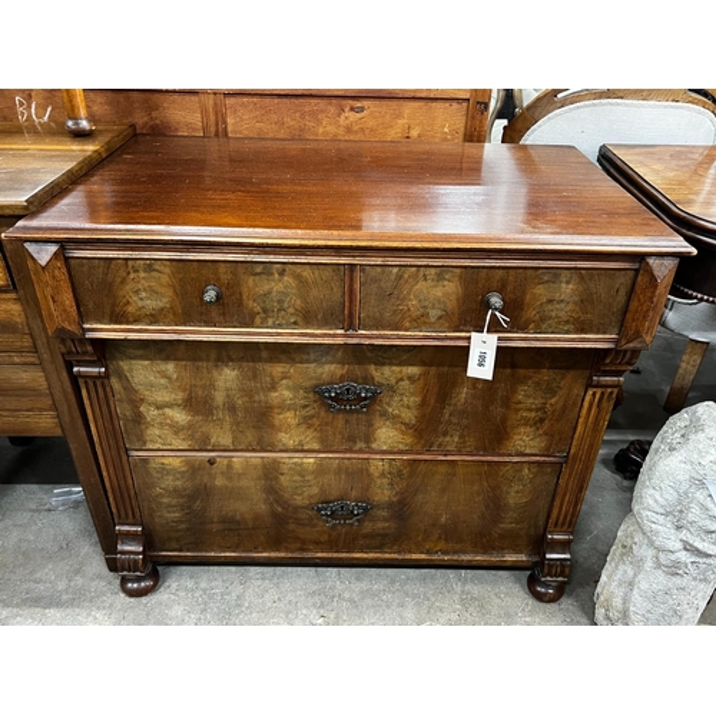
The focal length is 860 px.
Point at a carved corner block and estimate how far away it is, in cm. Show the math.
Pixel: (53, 289)
Edges: (39, 242), (69, 337)
Span in pixels = √((69 - 39)² + (337 - 242)²) = 100 px
Real span ≈ 15.8 cm
Distance = focal length × real span / span in pixels = 860 × 15.8 / 100 = 135.9 cm
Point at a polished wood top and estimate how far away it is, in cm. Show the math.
Pixel: (352, 198)
Edges: (9, 232), (690, 249)
Span in pixels = √((690 - 9)² + (249 - 232)²) = 681 px
Real span ≈ 114.8 cm
Distance = focal length × real span / span in pixels = 860 × 114.8 / 681 = 145.0 cm
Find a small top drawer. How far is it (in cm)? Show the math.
Pixel: (206, 292)
Edges: (75, 289), (341, 298)
Span in pixels = √((341 - 75)² + (298 - 289)²) = 266 px
Real span ≈ 42.8 cm
Distance = focal length × real span / span in pixels = 860 × 42.8 / 266 = 138.4 cm
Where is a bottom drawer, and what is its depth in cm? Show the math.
Pixel: (377, 484)
Edges: (141, 506), (549, 506)
Span in pixels = 549 - 141 = 408 px
Real span ≈ 79.7 cm
Distance = focal length × real span / span in pixels = 860 × 79.7 / 408 = 168.0 cm
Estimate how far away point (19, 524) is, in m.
1.960
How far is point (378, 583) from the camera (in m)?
1.817
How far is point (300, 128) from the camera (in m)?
1.805
